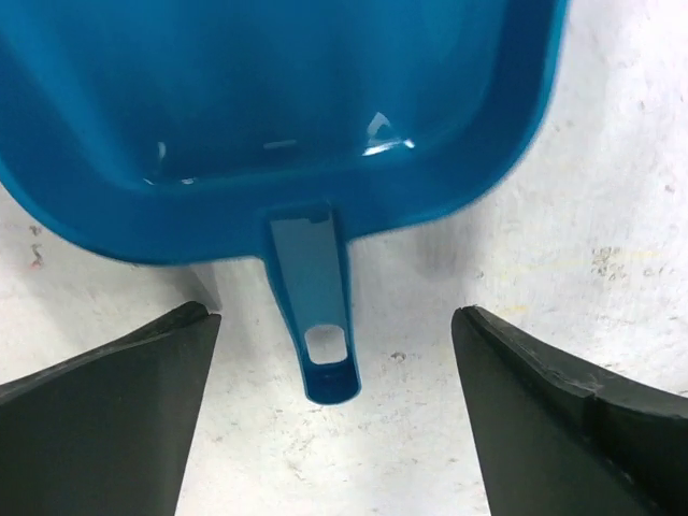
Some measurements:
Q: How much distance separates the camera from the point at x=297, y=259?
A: 0.126 meters
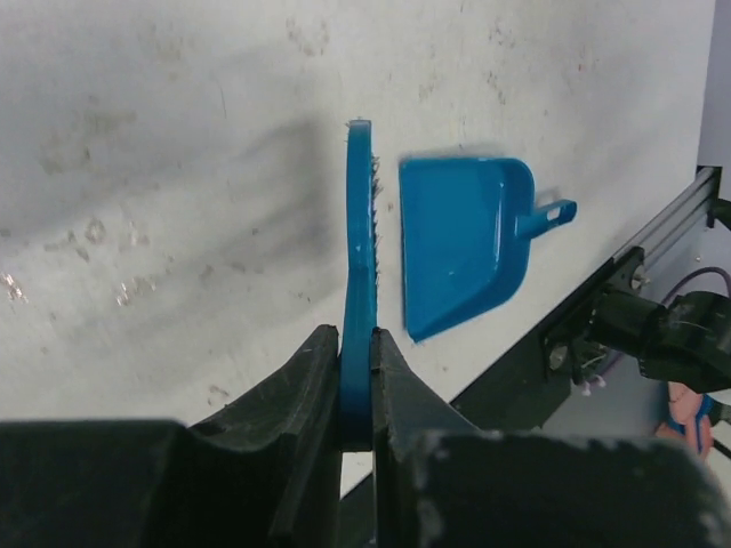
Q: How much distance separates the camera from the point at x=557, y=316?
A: 0.500 meters
